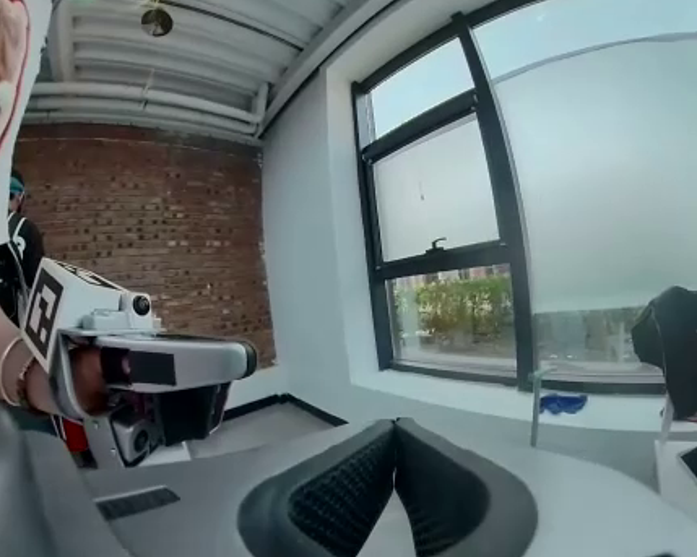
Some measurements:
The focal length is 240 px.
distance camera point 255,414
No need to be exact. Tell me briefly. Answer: The depth at point 255,414 is 2.0 m.
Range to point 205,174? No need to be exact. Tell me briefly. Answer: The distance from the camera to point 205,174 is 2.1 m.
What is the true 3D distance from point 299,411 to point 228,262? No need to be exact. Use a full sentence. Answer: The vector from point 299,411 to point 228,262 has a length of 1.4 m.
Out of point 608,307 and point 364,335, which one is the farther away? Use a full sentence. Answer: From the camera's viewpoint, the farther of point 608,307 and point 364,335 is point 364,335.
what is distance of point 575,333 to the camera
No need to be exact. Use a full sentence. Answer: Seen from the camera, point 575,333 lies at a depth of 0.8 m.
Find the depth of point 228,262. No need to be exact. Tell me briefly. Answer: Measured from the camera, point 228,262 is 2.2 m away.
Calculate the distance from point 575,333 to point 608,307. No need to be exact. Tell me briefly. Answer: distance from point 575,333 to point 608,307 is roughly 0.2 m
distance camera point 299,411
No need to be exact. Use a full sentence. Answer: Relative to the camera, point 299,411 sits at a depth of 2.0 m.
